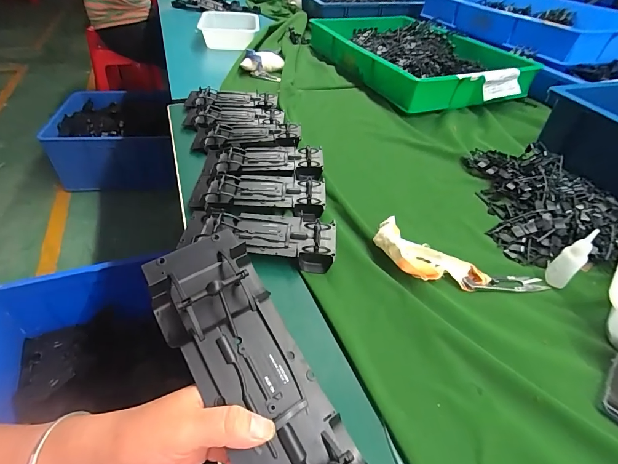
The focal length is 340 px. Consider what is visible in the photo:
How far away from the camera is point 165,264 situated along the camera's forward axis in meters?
0.249

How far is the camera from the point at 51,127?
1360 millimetres

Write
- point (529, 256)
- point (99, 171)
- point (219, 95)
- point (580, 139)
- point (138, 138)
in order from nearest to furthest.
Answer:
point (529, 256), point (580, 139), point (219, 95), point (138, 138), point (99, 171)

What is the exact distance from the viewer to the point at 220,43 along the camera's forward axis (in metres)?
0.997

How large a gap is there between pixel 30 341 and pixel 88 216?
0.616m

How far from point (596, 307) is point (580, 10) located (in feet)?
3.114

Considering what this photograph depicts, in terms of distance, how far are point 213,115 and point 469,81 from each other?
0.534 meters

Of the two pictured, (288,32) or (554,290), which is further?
(288,32)

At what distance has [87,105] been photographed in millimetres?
1590

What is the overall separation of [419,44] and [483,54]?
162 mm

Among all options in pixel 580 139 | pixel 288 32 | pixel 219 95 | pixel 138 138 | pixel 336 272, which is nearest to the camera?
pixel 336 272

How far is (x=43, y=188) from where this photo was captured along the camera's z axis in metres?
1.527

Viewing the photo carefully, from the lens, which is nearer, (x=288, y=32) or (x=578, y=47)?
(x=578, y=47)

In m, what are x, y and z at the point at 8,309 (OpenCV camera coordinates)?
(-0.848, 0.218, 0.930)

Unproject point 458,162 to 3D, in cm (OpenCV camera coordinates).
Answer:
(26.1, -12.5, 62.0)

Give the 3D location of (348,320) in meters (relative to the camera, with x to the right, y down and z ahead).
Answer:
(0.042, 0.097, 0.394)

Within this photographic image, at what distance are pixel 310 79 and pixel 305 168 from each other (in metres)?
0.432

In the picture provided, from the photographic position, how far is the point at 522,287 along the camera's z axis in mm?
437

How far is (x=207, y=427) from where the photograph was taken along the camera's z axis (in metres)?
0.194

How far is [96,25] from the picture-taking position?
62.28 inches

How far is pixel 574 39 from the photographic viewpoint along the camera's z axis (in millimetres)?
752

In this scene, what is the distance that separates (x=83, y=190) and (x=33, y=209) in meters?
0.228

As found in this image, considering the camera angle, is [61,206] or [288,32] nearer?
[288,32]
